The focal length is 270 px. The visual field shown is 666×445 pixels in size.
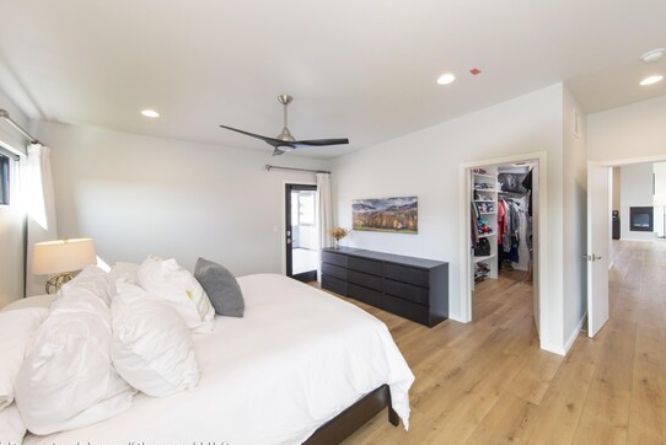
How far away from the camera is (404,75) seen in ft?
7.15

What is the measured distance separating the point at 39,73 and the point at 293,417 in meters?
3.05

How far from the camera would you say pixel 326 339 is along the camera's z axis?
160cm

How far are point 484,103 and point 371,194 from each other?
7.22ft

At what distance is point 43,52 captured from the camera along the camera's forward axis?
1944 millimetres

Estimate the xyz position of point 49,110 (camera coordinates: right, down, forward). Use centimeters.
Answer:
(-291, -118, 302)

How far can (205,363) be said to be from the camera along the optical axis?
4.65 feet

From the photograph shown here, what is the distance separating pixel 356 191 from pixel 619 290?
14.7 feet

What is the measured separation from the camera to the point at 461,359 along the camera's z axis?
254cm

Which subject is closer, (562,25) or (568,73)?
(562,25)

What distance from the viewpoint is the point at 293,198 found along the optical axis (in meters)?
5.21

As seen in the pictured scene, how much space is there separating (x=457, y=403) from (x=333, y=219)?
3903 millimetres

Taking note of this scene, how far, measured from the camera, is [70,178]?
11.5 feet

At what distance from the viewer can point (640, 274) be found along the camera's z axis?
4.77 meters

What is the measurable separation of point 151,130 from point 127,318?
329 cm

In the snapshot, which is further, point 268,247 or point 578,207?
point 268,247

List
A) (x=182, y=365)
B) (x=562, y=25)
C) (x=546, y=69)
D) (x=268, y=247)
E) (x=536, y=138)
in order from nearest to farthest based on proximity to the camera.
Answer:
(x=182, y=365) < (x=562, y=25) < (x=546, y=69) < (x=536, y=138) < (x=268, y=247)

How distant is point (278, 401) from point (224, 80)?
2.33 metres

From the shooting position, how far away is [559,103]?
7.56 ft

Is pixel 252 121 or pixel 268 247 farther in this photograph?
pixel 268 247

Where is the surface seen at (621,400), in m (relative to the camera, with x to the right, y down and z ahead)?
(2.07, 1.26, 1.87)

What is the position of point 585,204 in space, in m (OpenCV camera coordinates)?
(2.93, -0.22, 2.94)

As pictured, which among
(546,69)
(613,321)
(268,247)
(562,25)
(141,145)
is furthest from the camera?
(268,247)
